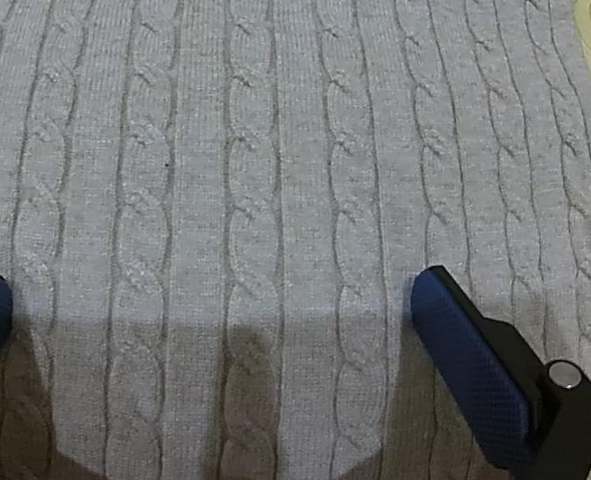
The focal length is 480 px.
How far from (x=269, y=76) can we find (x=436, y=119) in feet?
0.161

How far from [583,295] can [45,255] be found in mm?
147

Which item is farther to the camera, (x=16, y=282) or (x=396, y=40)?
(x=396, y=40)

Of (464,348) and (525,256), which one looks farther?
(525,256)

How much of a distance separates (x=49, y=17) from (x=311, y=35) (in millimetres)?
80

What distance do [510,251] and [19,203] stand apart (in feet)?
0.429

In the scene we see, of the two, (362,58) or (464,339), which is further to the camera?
(362,58)

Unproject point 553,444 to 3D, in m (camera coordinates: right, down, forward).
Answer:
(0.039, 0.032, 0.060)

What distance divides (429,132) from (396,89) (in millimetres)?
15

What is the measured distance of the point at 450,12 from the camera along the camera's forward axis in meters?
0.141

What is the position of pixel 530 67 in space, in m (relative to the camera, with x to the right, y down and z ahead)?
(0.081, -0.052, 0.139)

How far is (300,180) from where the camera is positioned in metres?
0.120

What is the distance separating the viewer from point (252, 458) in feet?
0.341

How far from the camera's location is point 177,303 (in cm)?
10.9

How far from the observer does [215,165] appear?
11.7 cm

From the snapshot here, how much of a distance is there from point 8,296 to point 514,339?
11.0cm

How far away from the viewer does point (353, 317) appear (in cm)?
11.5

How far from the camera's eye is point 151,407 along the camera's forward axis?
103 mm

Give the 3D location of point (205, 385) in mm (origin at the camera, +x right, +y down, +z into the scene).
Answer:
(-19, 34, 106)

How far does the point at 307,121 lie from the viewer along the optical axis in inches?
4.87

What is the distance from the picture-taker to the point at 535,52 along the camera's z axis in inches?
5.60
